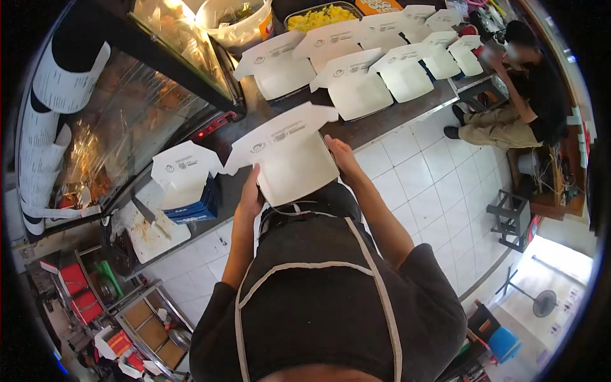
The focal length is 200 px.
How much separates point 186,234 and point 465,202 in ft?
6.816

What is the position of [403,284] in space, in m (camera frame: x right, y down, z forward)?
(0.125, 0.123, 0.204)

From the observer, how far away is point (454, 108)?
131.5cm

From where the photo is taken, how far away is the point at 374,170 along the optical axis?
1.399 metres

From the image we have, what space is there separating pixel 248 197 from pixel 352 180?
23.8 cm

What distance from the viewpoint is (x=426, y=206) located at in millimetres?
1394

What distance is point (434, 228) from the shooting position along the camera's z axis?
4.660ft

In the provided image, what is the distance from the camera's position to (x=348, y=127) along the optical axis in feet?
1.945

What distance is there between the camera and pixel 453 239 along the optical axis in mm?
1425

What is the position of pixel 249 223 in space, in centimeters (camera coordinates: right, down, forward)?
(-13.0, 8.3, 44.1)

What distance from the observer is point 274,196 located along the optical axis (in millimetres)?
542

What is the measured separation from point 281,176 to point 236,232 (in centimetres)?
20.3

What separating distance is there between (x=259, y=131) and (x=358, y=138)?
1.246ft

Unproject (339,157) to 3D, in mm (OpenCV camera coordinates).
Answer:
(77, -69, 437)

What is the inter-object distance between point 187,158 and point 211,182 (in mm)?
114

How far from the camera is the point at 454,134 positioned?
127.0cm

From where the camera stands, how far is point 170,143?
50.5 cm

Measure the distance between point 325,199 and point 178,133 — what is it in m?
0.489
